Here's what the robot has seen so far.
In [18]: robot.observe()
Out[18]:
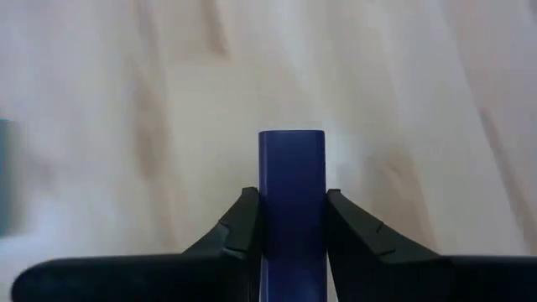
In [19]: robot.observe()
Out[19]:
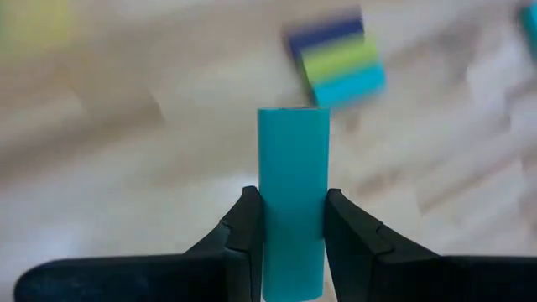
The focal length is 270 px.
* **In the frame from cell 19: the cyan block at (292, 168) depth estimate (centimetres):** 9
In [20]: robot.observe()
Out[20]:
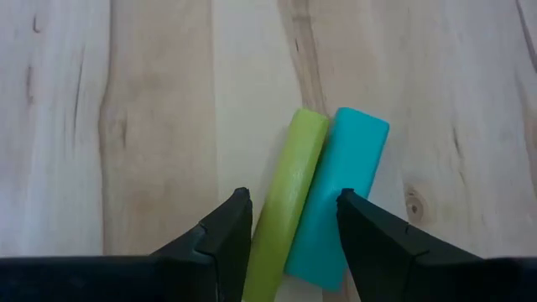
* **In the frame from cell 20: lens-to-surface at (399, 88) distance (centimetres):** 14
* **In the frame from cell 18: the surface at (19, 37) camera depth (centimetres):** 18
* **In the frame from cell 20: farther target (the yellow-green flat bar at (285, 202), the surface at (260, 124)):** surface at (260, 124)
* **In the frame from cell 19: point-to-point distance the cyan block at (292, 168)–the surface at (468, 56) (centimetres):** 32
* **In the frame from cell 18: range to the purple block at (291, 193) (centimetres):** 9
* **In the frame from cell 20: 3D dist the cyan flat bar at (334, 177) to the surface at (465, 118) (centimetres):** 8
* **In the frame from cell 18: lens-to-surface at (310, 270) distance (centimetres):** 9
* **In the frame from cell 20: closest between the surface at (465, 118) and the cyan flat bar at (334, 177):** cyan flat bar at (334, 177)
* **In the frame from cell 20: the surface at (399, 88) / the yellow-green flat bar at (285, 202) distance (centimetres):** 9
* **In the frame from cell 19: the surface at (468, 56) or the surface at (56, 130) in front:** surface at (56, 130)
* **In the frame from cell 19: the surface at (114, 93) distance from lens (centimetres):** 22
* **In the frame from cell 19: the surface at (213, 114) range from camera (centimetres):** 24
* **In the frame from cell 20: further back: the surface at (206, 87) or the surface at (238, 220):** surface at (206, 87)
